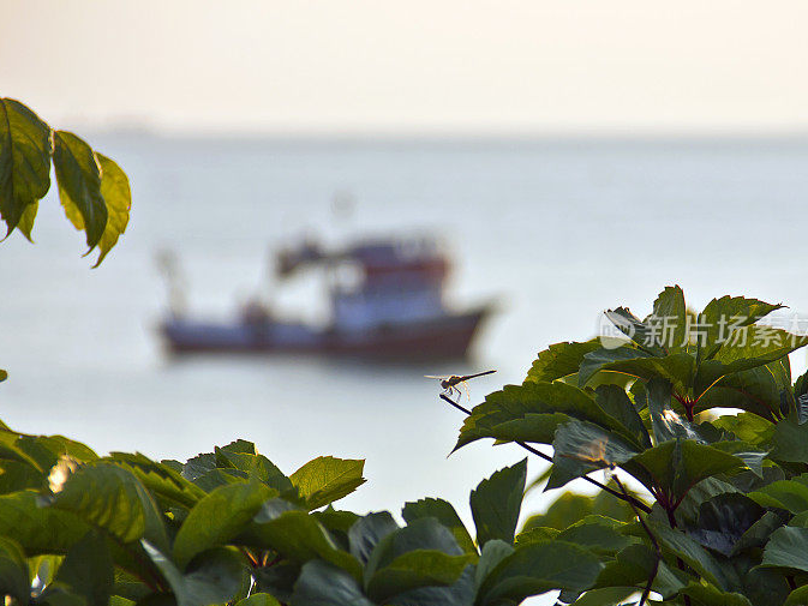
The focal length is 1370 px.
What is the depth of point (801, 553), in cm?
85.5
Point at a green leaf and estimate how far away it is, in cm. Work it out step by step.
Position in the image: (530, 403)
Edges: (462, 425), (614, 418)
Apparent size = √((614 − 462)² + (425 − 418)²) = 152 px
Actual size ≈ 9.5 cm
Depth = focal length × actual size / apparent size = 1370 × 9.5 / 152 = 85.6 cm
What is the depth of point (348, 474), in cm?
86.1
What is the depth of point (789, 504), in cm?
86.1
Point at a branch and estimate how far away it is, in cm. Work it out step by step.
Position in the image: (551, 461)
Edges: (438, 396), (650, 511)
Apparent size = √((650 − 438)² + (511 − 396)²) = 241 px
Actual size ≈ 15.1 cm
Depth = focal length × actual size / apparent size = 1370 × 15.1 / 241 = 85.8 cm
